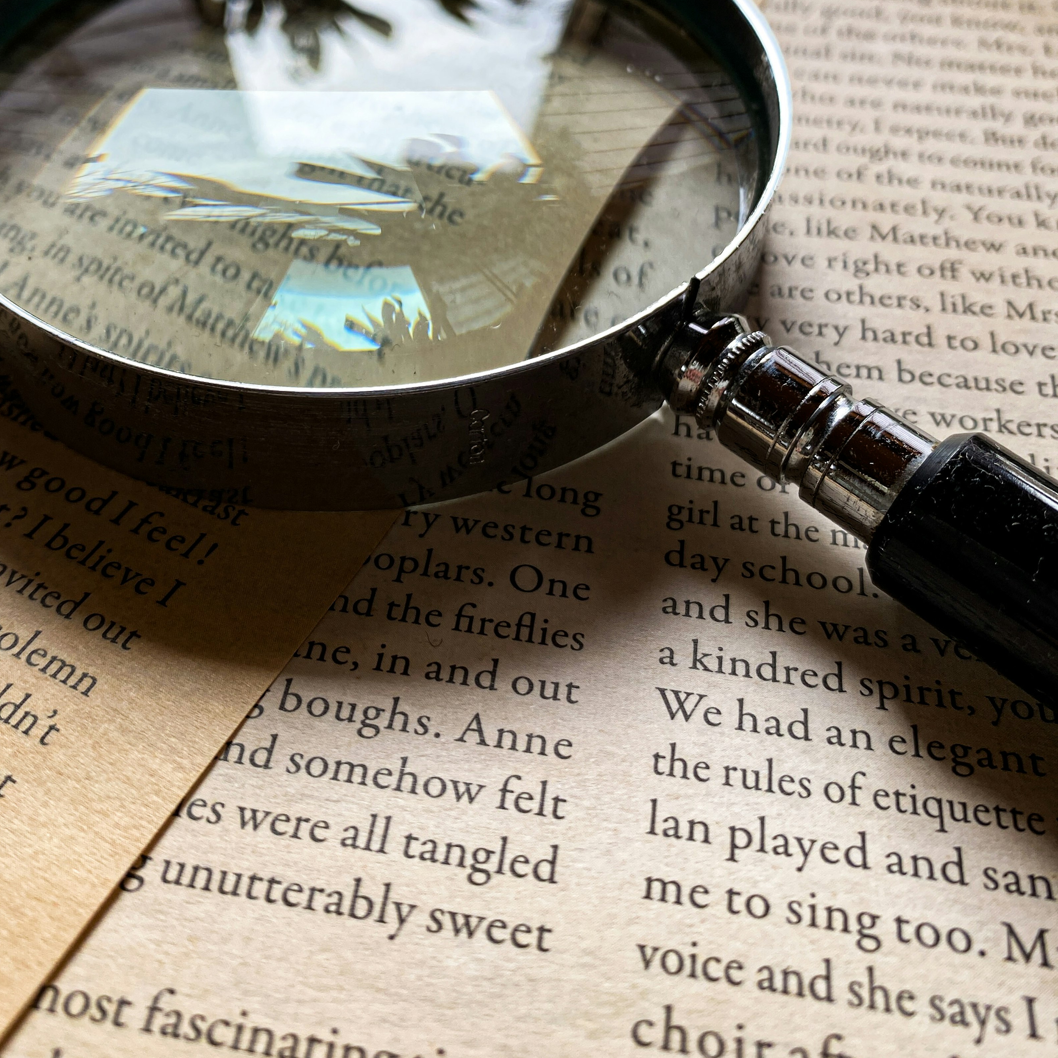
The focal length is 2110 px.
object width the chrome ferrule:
11 mm.
